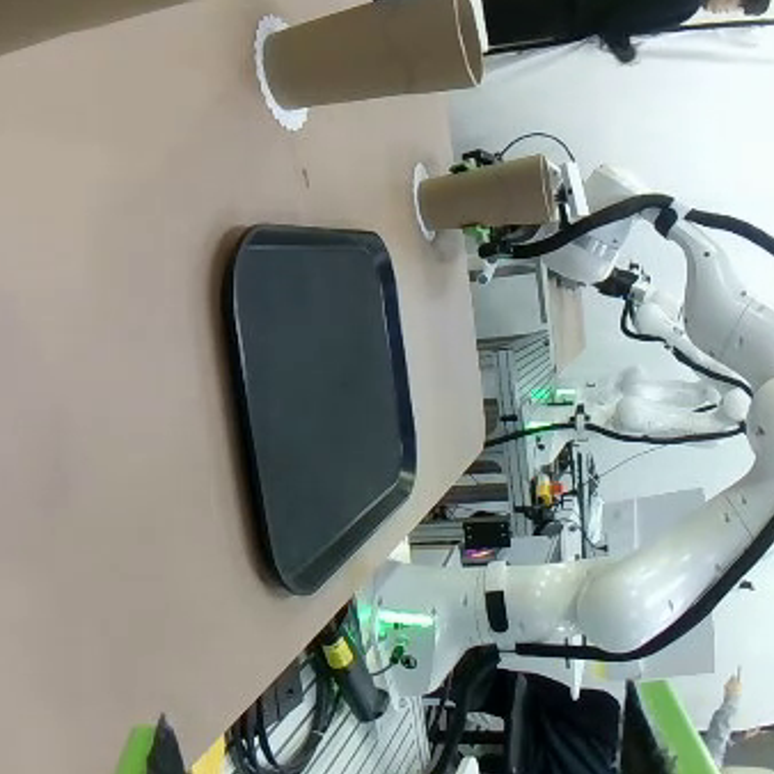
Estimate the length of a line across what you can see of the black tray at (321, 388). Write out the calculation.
True size ≈ 26.0 cm
Opposite edges: (301, 228), (344, 560)
Size in the image = √((344 − 301)² + (560 − 228)²) = 335 px
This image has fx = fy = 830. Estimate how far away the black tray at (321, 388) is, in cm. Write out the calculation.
Distance = focal length × true size ÷ size in the image = 830 × 26.0 ÷ 335 = 64.4 cm
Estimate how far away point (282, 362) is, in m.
0.589
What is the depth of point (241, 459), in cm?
52.8
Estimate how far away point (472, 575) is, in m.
1.107
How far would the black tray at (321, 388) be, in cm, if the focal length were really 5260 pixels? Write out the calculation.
Distance = focal length × true size ÷ size in the image = 5260 × 26.0 ÷ 335 = 408.2 cm
